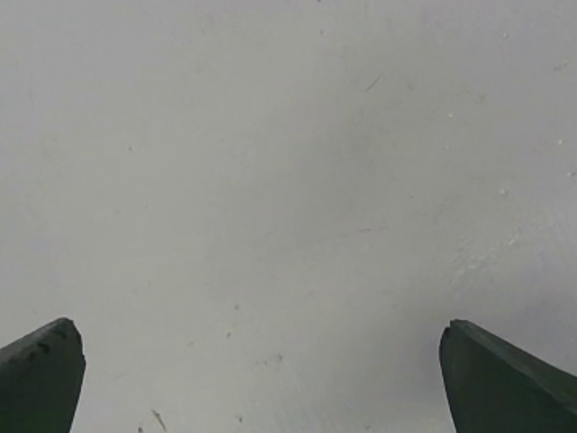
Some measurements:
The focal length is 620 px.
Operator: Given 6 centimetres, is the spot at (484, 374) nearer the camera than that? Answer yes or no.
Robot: No
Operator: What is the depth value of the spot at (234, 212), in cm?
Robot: 36.0 centimetres
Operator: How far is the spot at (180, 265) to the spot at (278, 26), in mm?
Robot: 151 millimetres
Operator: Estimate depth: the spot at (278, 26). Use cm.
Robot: 36.8 centimetres
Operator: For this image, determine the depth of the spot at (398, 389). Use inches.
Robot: 11.8 inches
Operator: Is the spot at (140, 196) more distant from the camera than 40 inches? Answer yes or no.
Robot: No
